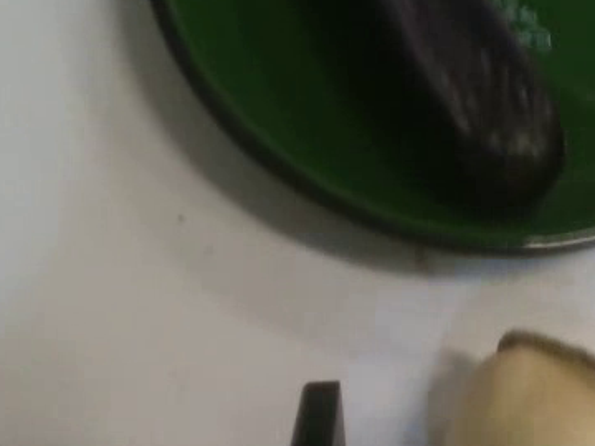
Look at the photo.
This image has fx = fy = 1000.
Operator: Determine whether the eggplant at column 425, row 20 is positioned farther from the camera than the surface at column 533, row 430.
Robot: Yes.
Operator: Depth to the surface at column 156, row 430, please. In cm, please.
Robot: About 30.6 cm from the camera.
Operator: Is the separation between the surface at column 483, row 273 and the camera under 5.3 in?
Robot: No.
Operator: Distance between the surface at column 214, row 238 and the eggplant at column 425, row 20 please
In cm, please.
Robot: About 9.6 cm apart.
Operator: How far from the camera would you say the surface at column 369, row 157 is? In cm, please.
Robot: Looks like 32.5 cm.
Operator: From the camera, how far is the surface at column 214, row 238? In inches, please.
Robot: The surface at column 214, row 238 sits about 12.8 in away.
